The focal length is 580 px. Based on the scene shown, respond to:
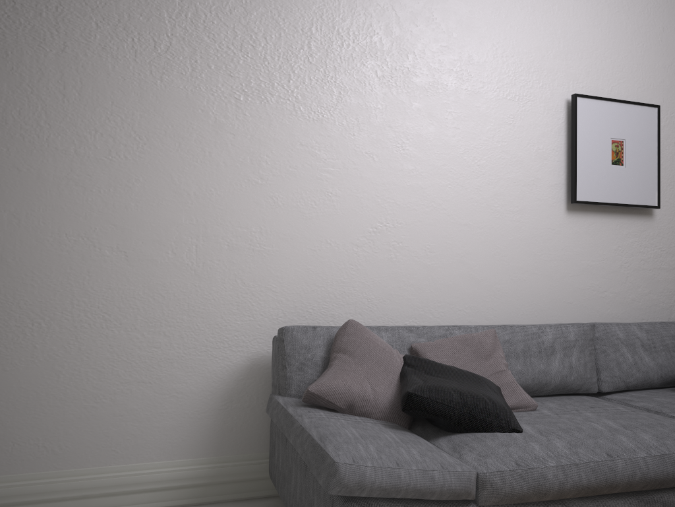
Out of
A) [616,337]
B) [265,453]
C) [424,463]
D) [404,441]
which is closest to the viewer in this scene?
[424,463]

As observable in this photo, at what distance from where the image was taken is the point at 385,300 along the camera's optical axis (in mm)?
2747

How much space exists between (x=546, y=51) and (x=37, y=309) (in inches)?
107

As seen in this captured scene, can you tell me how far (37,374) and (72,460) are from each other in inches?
14.4

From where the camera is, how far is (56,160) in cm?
231

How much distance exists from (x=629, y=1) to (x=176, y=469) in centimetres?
334

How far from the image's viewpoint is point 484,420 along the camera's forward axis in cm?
189

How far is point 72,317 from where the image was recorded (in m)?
2.31

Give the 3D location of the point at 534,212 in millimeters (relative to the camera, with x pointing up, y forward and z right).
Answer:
(217, 3030, 900)

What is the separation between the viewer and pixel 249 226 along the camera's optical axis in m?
2.55

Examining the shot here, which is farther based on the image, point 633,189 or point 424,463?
point 633,189

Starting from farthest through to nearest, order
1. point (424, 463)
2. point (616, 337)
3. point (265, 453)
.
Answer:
1. point (616, 337)
2. point (265, 453)
3. point (424, 463)

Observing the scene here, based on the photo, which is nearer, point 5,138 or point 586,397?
point 5,138

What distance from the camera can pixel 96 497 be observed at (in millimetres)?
2305

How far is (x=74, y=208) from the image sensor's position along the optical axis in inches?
91.4

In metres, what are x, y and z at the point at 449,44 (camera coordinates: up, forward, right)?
(1.04, 2.89, 0.44)

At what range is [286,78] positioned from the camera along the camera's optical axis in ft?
8.59

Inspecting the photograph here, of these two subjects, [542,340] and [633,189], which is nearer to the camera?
[542,340]

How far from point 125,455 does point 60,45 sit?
166 cm

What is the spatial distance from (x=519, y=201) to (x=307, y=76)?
1.24 m

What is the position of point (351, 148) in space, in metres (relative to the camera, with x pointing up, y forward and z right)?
(0.49, 2.71, -0.05)

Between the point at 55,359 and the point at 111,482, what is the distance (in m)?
0.53

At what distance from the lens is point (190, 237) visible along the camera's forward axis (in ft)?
8.09
